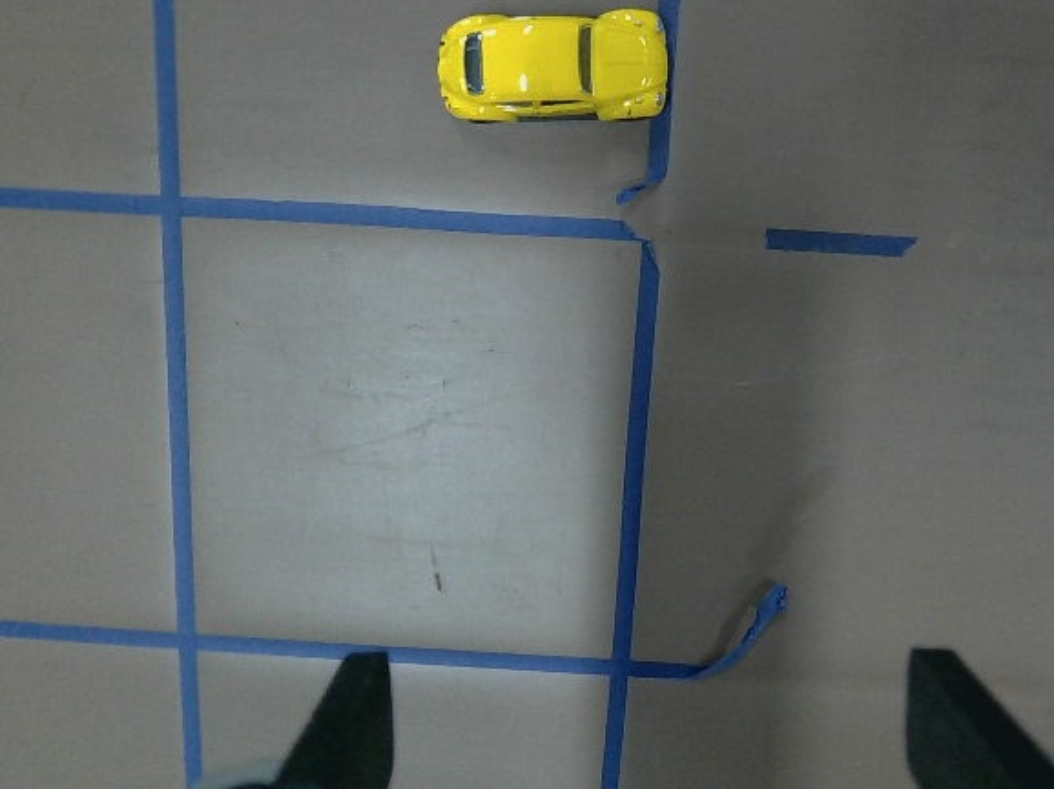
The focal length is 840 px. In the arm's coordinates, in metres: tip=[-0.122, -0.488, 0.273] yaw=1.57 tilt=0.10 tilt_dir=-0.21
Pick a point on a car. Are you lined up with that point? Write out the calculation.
Car: pixel (537, 68)
Where the gripper would land: (623, 359)
Error right in the picture: about -0.038 m
Error up in the picture: about 0.139 m
Picture right, in the arm's axes = (cos(yaw), sin(yaw)) = (cos(1.57), sin(1.57)) = (0.001, 1.000)
Picture up, in the arm's axes = (-sin(yaw), cos(yaw)) = (-1.000, 0.001)
Move = error right * picture right + error up * picture up = -0.038 * (0.001, 1.000) + 0.139 * (-1.000, 0.001) = (-0.139, -0.038) m
Goal = tip + move = (-0.122, -0.488) + (-0.139, -0.038) = (-0.261, -0.526) m
Length of the move = sqrt((-0.139)^2 + (-0.038)^2) = 0.144 m
Lined up (within 0.02 m)? 0.144 >= 0.02, so no
